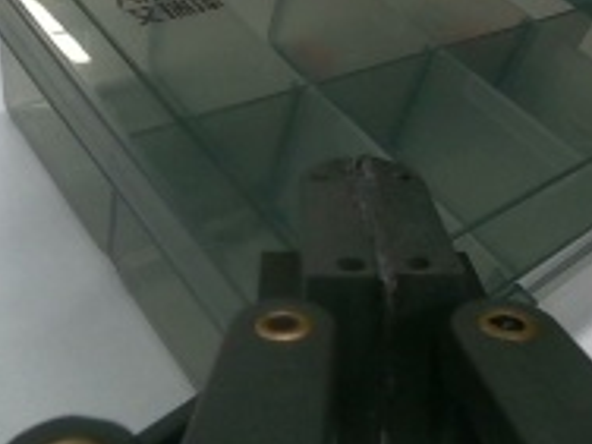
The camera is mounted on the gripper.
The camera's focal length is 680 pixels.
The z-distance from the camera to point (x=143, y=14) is 161 mm.
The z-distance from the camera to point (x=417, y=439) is 79 mm.
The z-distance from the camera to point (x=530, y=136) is 170 mm.
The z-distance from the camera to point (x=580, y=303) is 190 mm.
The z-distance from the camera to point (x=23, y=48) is 143 mm.
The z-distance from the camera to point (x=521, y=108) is 177 mm.
